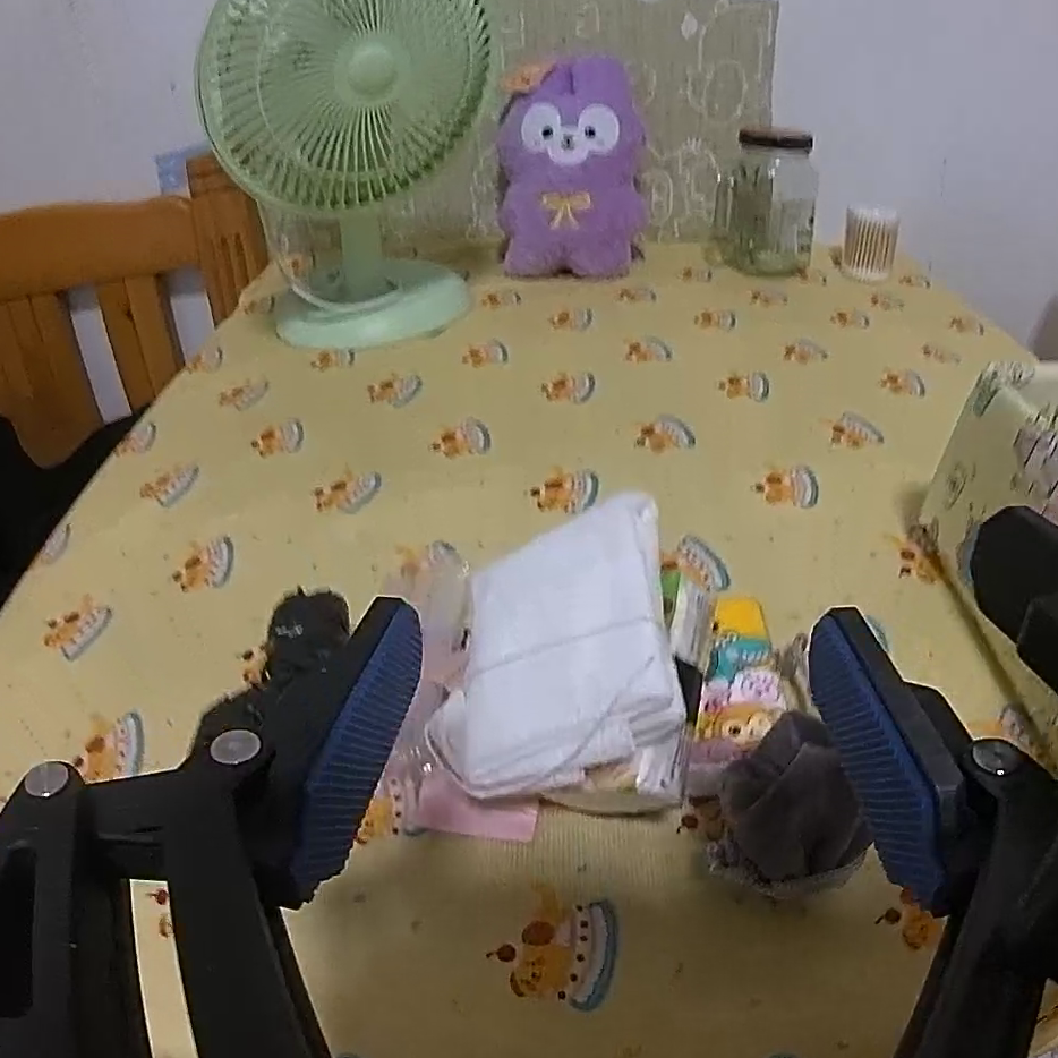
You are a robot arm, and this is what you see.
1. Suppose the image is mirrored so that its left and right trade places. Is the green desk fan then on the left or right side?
Right.
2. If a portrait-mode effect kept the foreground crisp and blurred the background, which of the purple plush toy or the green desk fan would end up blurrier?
The purple plush toy.
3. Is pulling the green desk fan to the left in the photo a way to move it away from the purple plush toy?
Yes.
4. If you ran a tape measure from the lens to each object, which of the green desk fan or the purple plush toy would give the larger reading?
The purple plush toy.
